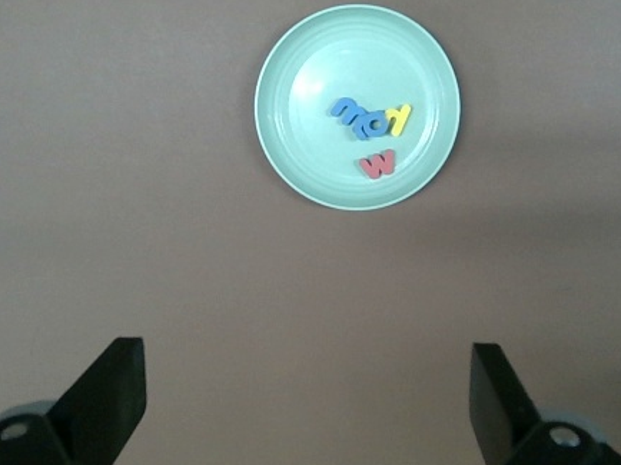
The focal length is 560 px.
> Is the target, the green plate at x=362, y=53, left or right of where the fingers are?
Right
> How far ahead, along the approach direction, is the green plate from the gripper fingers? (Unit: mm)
403 millimeters
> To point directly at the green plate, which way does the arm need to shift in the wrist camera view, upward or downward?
Up
